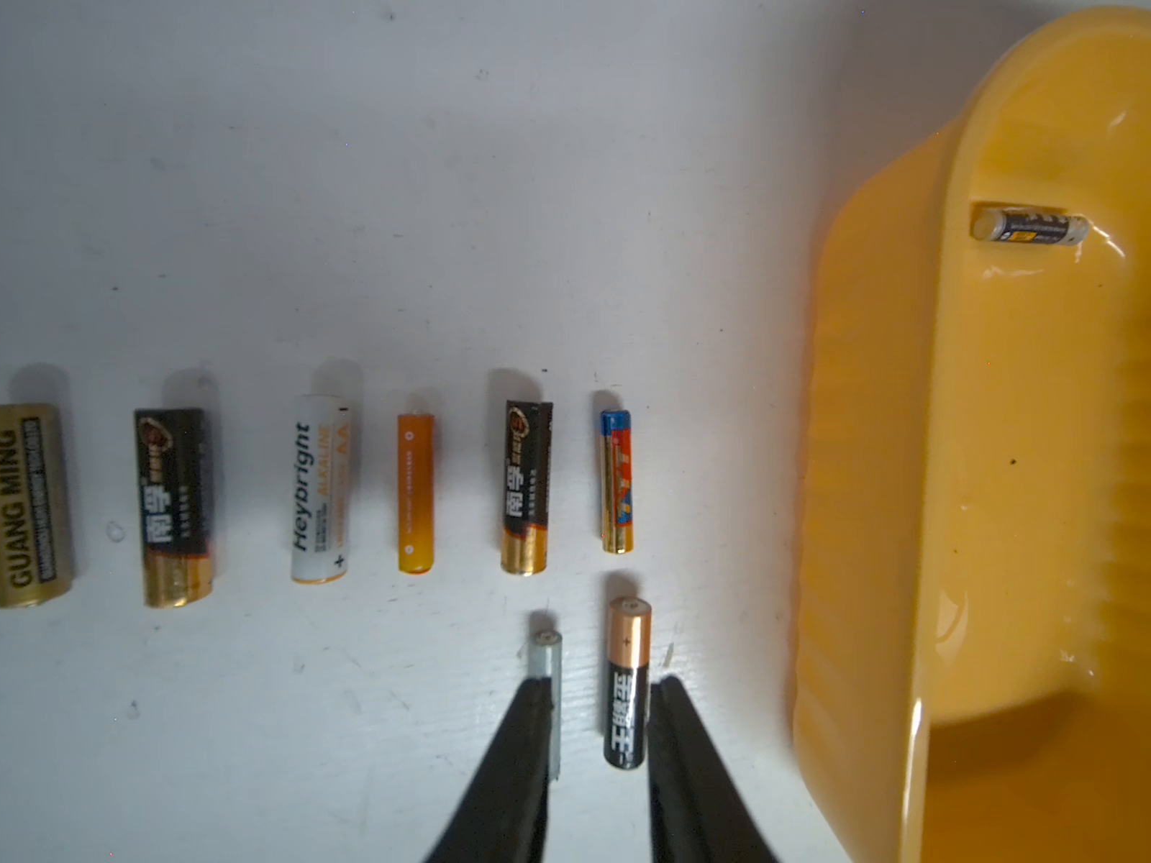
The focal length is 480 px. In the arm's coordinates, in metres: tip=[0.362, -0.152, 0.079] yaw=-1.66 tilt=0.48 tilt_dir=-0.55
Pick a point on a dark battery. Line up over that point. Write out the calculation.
Dark battery: at (627, 624)
Spot straight below the gripper: (560, 579)
Offset right in the image ≈ 0.020 m
Offset up in the image ≈ -0.010 m
Image right, in the arm's axes = (cos(yaw), sin(yaw)) = (cos(-1.66), sin(-1.66)) = (-0.089, -0.996)
Image up, in the arm's axes = (-sin(yaw), cos(yaw)) = (0.996, -0.089)
Move = offset right × image right + offset up × image up = 0.020 × (-0.089, -0.996) + (-0.010) × (0.996, -0.089) = (-0.012, -0.019) m
Target = tip + move = (0.362, -0.152) + (-0.012, -0.019) = (0.350, -0.171) m
Distance to move = √((-0.012)² + (-0.019)²) = 0.022 m
Lined up to begin with (within 0.02 m)? 0.022 ≥ 0.02, so no
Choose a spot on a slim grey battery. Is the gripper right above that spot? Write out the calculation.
Slim grey battery: at (546, 642)
Spot straight below the gripper: (560, 579)
Offset right in the image ≈ -0.006 m
Offset up in the image ≈ -0.016 m
Image right, in the arm's axes = (cos(yaw), sin(yaw)) = (cos(-1.66), sin(-1.66)) = (-0.089, -0.996)
Image up, in the arm's axes = (-sin(yaw), cos(yaw)) = (0.996, -0.089)
Move = offset right × image right + offset up × image up = -0.006 × (-0.089, -0.996) + (-0.016) × (0.996, -0.089) = (-0.015, 0.007) m
Target = tip + move = (0.362, -0.152) + (-0.015, 0.007) = (0.347, -0.145) m
Distance to move = √((-0.015)² + 0.007²) = 0.017 m
Lined up (within 0.02 m)? 0.017 < 0.02, so yes
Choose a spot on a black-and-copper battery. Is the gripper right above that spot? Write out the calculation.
Black-and-copper battery: at (172, 433)
Spot straight below the gripper: (560, 579)
Offset right in the image ≈ -0.101 m
Offset up in the image ≈ 0.047 m
Image right, in the arm's axes = (cos(yaw), sin(yaw)) = (cos(-1.66), sin(-1.66)) = (-0.089, -0.996)
Image up, in the arm's axes = (-sin(yaw), cos(yaw)) = (0.996, -0.089)
Move = offset right × image right + offset up × image up = -0.101 × (-0.089, -0.996) + 0.047 × (0.996, -0.089) = (0.056, 0.096) m
Target = tip + move = (0.362, -0.152) + (0.056, 0.096) = (0.418, -0.056) m
Distance to move = √(0.056² + 0.096²) = 0.111 m
Lined up (within 0.02 m)? 0.111 ≥ 0.02, so no
